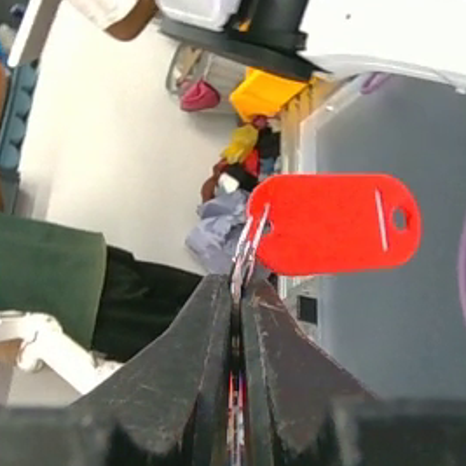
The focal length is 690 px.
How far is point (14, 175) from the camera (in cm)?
223.7
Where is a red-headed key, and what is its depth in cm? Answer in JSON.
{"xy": [332, 222], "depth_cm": 15.8}
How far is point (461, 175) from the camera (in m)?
0.657
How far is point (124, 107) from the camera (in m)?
2.676
